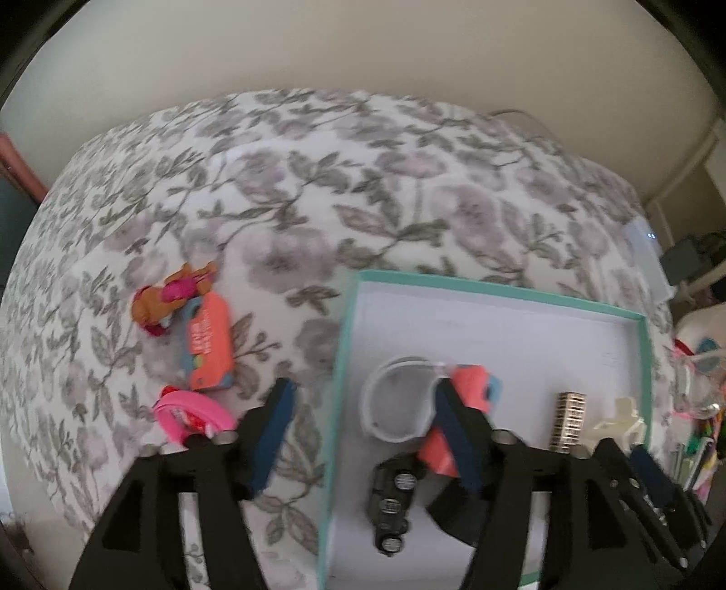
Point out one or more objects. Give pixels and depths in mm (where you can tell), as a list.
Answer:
- orange tag (209, 350): 174 mm
- black toy car (393, 495): 135 mm
- pink band (191, 415)

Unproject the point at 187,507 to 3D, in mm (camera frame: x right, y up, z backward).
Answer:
(-143, -160, -153)

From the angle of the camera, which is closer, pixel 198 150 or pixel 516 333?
pixel 516 333

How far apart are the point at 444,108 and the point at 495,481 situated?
0.405 meters

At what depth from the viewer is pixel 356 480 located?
165 millimetres

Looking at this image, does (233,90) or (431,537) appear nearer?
(431,537)

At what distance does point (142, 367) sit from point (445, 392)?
0.800ft

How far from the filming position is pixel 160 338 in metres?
0.197

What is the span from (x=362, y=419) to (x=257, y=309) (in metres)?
0.114

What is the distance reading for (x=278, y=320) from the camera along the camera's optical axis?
8.01 inches

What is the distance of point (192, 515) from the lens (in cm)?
15.0

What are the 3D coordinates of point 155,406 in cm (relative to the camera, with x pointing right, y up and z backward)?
(-14.3, -6.5, -14.6)

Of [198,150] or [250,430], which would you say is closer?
[250,430]

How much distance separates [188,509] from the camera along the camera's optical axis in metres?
0.152

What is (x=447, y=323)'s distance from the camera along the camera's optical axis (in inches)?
7.85

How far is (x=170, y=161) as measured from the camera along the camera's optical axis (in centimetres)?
27.0

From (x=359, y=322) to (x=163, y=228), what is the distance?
0.229 metres

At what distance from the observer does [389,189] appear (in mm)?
239
